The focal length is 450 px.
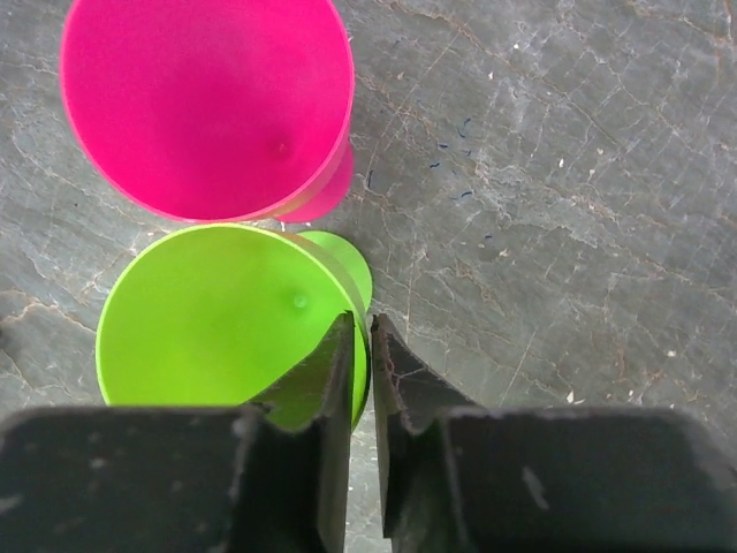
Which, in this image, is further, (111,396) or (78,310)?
(78,310)

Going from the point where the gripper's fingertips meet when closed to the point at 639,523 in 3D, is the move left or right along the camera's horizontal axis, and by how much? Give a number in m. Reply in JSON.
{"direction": "right", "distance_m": 0.020}

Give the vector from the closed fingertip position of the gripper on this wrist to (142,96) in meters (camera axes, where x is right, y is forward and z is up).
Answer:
(-0.077, 0.006, 0.080)

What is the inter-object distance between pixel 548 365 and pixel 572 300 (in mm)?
48

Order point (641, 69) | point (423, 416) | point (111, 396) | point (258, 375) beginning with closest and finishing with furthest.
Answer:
point (423, 416) < point (111, 396) < point (258, 375) < point (641, 69)

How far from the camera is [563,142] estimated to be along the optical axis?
0.957 feet

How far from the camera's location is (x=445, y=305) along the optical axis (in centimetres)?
30.1

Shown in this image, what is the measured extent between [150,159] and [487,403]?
0.834 feet

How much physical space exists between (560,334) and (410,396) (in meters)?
0.254

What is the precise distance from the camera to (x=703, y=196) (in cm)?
29.7

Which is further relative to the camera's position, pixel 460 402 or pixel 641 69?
pixel 641 69

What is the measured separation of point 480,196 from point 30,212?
0.967ft

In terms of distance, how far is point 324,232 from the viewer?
294mm

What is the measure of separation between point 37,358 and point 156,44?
0.249 meters

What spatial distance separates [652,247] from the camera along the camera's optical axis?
0.982 ft

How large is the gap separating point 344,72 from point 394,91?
0.164m

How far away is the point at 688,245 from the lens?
30.0cm

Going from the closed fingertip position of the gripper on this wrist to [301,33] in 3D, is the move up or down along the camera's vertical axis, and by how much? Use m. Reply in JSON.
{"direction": "up", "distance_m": 0.104}

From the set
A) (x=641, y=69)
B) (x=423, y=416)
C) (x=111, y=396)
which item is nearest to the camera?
(x=423, y=416)

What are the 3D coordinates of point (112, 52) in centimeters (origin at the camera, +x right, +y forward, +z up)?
(-8.0, 13.9, 7.1)

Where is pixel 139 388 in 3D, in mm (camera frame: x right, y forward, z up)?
(-68, 133, -33)

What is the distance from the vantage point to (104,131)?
0.136m

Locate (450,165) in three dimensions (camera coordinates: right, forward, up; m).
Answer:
(0.054, 0.292, 0.073)

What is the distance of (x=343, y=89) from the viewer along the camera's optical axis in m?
0.140

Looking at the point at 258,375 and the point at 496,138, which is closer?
the point at 258,375

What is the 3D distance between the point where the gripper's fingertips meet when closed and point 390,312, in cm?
15.2

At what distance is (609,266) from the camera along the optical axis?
30.0cm
